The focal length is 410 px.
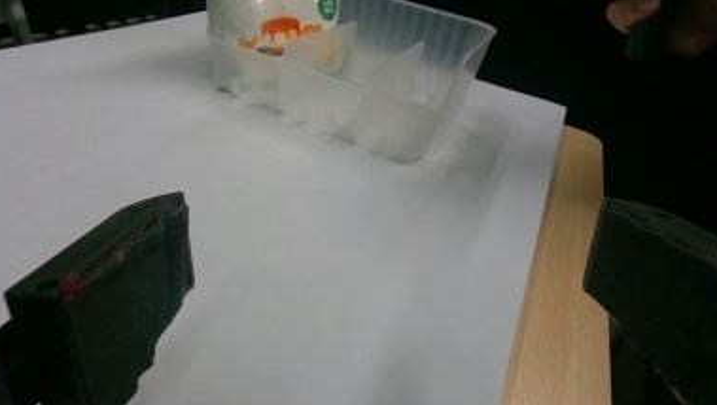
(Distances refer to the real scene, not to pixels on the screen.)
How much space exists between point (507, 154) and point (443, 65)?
10.7cm

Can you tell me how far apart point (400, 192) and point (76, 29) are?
8.055ft

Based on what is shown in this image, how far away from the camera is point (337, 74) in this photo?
0.437 metres

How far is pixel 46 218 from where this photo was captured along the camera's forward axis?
8.91 inches

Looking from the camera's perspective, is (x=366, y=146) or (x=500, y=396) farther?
(x=366, y=146)

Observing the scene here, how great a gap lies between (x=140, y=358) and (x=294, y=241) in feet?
0.569

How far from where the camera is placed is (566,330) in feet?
0.811

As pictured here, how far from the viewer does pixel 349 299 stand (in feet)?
0.711

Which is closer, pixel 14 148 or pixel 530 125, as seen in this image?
pixel 14 148

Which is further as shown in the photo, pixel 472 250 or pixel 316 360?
pixel 472 250

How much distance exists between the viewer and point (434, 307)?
22.3 cm

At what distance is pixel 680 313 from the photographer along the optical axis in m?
0.068

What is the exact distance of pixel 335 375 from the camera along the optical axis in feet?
0.598

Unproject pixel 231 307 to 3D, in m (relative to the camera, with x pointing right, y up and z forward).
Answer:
(-0.062, -0.052, 0.201)

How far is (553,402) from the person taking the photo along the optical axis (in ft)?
0.681

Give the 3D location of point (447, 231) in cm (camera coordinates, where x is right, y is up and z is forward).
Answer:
(5.9, -1.9, 27.4)

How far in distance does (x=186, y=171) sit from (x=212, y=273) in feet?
0.322
